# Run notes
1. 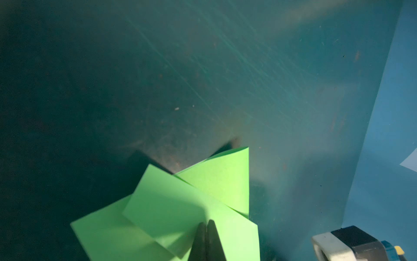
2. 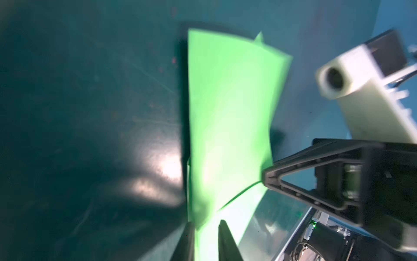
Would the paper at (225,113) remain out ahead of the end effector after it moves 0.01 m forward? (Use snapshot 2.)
Yes
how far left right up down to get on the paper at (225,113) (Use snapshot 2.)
Right by 0.013 m / up by 0.057 m
